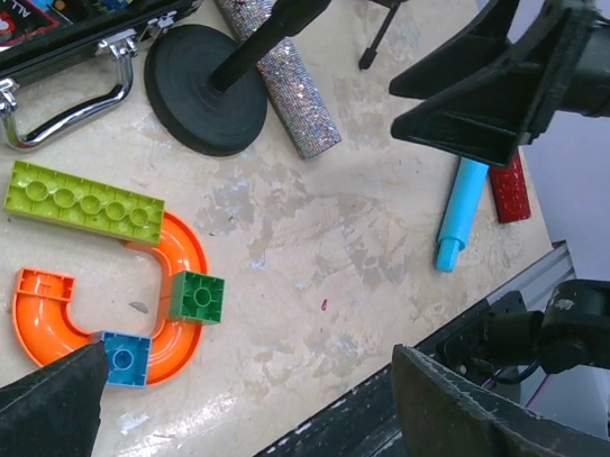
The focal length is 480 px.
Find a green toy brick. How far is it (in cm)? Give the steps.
Pixel: (63, 199)
Endpoints: (9, 185), (161, 223)
Size in pixels = √((161 - 9)² + (223 - 185)²) = 157 px
Physical size ≈ 9.4 cm
Depth = focal length × physical size / size in pixels = 480 × 9.4 / 157 = 28.7 cm
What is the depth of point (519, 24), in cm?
71.0
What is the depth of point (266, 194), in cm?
42.8
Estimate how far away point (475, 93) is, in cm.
30.7
